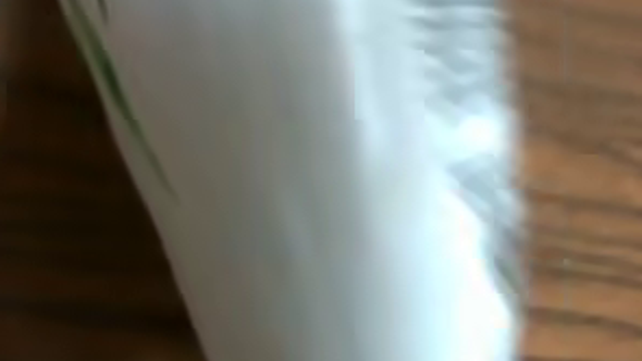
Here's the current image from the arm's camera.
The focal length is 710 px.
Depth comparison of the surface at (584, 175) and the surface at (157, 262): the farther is the surface at (584, 175).
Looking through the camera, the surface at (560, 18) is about 0.14 m away.
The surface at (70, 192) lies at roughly 0.11 m from the camera.
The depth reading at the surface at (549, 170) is 0.13 m.
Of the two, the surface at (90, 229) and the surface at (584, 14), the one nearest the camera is the surface at (90, 229).
